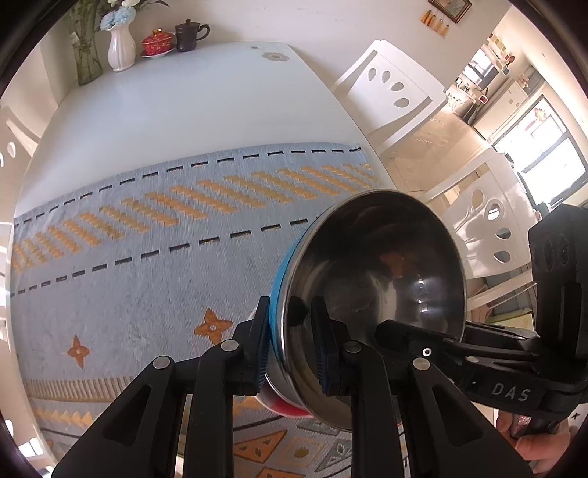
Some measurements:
Looking at the spot at pixel <227, 207> and the spot at pixel <241, 82>, the camera sits closer to the spot at pixel <227, 207>.
The spot at pixel <171, 173> sits 11.1 inches from the camera.
In this image, the depth of the spot at pixel <239, 174> is roughly 12.2 inches.
Out of the spot at pixel <146, 184> and the spot at pixel <468, 126>, the one further from the camera is the spot at pixel <468, 126>.
The spot at pixel <312, 147> is at a depth of 14.3 inches.
